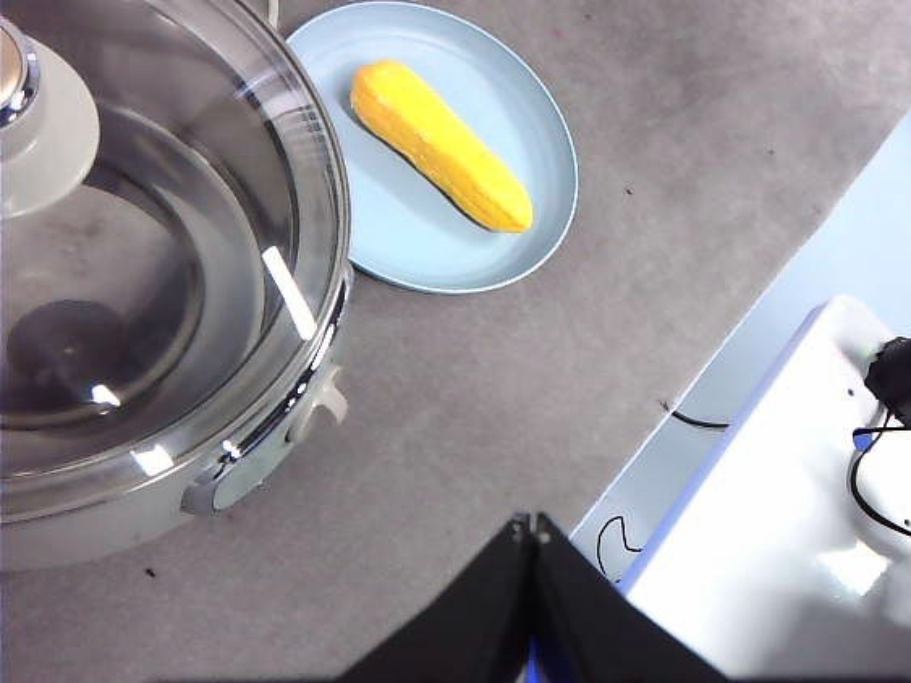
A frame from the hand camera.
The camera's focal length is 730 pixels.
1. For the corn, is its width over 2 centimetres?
Yep.
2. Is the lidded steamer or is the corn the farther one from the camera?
corn
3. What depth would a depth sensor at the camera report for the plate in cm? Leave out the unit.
49.3
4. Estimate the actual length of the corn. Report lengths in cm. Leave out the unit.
13.5
